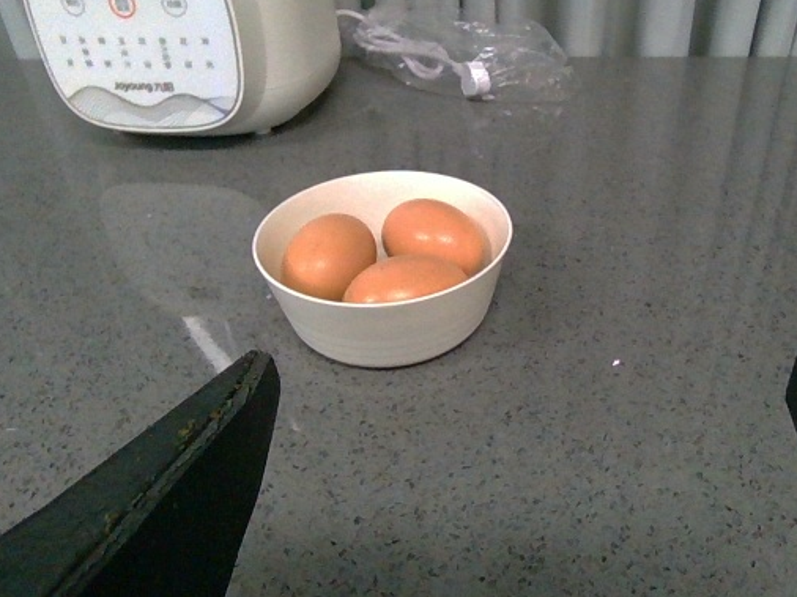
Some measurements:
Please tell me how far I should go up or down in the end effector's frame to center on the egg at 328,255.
down 0.083 m

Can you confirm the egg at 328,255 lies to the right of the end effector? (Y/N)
N

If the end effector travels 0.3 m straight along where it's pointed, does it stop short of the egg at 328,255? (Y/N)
N

